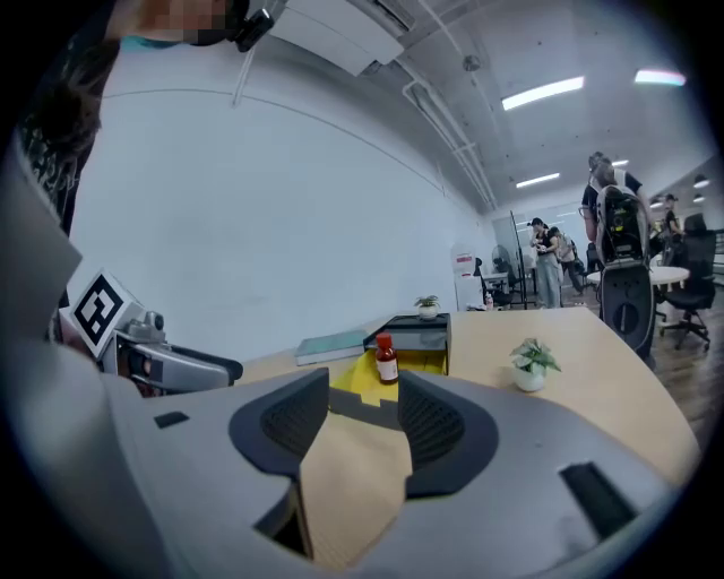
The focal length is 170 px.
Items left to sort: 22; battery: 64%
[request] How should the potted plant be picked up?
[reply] Grip it gently by its white pot, keeping it upright and avoiding the leaves.
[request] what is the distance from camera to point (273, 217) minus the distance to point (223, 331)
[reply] about 17.0 cm
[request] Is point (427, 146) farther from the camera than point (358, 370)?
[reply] yes
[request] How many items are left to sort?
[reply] 22 items
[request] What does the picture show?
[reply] It shows a fisheye view from a gripper facing a wooden table with a few small objects in an office where people are standing.
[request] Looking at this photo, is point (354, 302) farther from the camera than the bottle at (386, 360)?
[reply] yes
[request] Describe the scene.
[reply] A gripper with dark, textured fingertips is held over a light wooden table with potted plants, a book and a red-capped bottle in a yellow-lined container. A white wall runs along the left, with another gripper-like device bearing a black-and-white marker in front of it. In the background, several people stand in an open office with chairs and ceiling lights.
